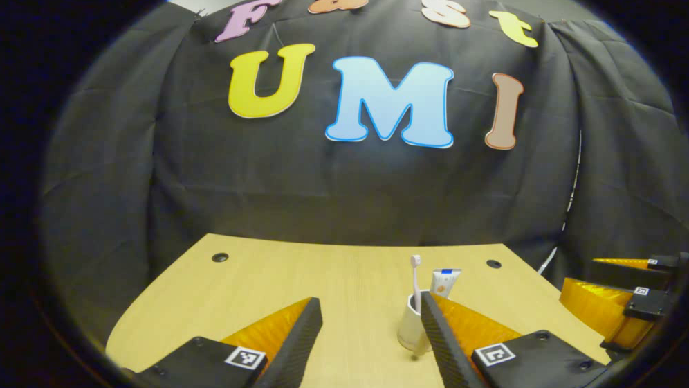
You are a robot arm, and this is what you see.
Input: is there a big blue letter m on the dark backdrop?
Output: yes, there's a big blue m hanging on the backdrop.
Input: From where the camera stands, is the surface at (212, 165) or the cup seen at (409, 326) closer?
Output: cup seen at (409, 326)
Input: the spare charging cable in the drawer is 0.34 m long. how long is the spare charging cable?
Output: the spare charging cable is 0.34 m long.
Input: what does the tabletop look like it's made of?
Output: it looks like it's made of light-coloured wood.
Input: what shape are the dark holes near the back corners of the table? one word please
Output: round
